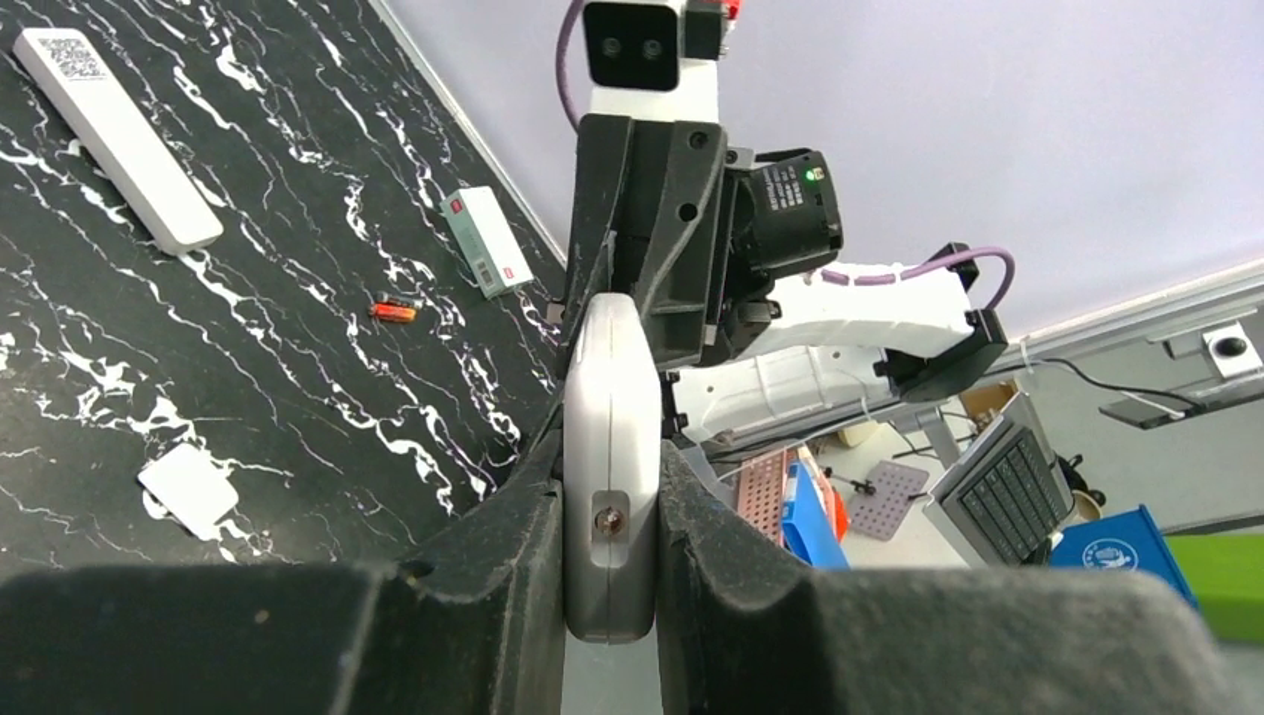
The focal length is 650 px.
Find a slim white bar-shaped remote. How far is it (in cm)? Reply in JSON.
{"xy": [63, 63], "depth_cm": 39.3}
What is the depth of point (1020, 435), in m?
0.806
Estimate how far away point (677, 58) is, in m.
0.272
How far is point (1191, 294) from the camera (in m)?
0.729
